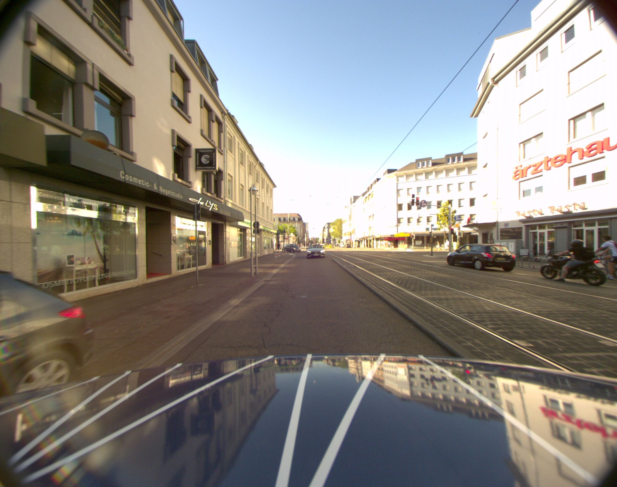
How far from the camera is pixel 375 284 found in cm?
823

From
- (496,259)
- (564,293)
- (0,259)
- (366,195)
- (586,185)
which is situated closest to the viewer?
(0,259)

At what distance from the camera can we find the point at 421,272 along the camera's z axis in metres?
11.7

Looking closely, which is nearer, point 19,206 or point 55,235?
point 19,206

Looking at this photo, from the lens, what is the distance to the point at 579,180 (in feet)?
47.1

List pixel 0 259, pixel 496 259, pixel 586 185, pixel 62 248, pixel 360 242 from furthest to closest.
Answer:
1. pixel 360 242
2. pixel 586 185
3. pixel 496 259
4. pixel 62 248
5. pixel 0 259

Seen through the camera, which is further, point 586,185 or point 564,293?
point 586,185

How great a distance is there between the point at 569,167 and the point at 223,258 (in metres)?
23.9

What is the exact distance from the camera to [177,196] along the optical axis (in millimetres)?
7931

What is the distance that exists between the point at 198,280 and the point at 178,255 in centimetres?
241

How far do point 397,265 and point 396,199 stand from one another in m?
35.1

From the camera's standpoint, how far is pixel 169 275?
9.68 metres

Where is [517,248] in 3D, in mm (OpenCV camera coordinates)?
(16542, 209, 17231)

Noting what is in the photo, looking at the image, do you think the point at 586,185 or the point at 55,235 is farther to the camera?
the point at 586,185

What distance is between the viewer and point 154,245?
31.7 ft

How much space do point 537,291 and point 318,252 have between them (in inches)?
657

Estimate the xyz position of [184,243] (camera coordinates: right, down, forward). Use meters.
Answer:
(-6.19, -0.13, 10.70)

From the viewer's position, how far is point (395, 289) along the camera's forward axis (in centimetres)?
751

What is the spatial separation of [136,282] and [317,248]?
61.7 ft

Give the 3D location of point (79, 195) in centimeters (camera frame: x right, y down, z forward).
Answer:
(-632, -138, 594)

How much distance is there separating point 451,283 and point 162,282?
459 inches

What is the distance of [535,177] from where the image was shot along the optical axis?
53.3 ft

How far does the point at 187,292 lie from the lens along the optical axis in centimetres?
753
